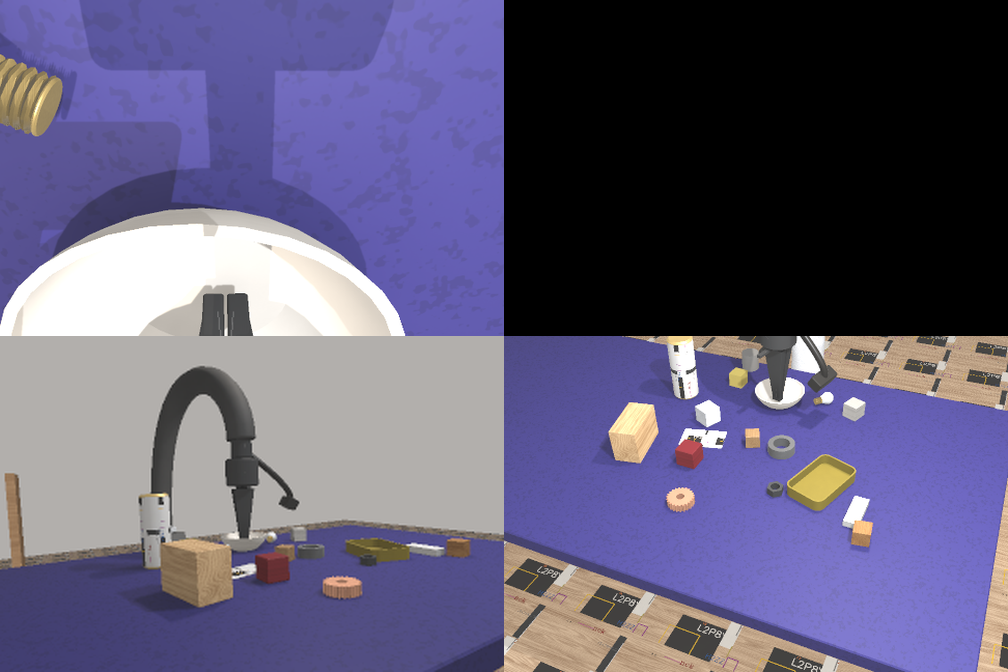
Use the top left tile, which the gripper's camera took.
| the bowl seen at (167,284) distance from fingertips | 2.1 centimetres. |
